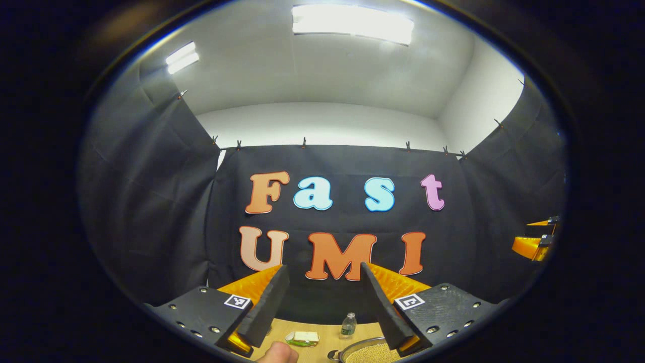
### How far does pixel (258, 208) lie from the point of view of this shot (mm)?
939 mm.

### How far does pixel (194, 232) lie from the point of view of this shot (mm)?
696 mm.

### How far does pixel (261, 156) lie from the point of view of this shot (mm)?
1165 mm.

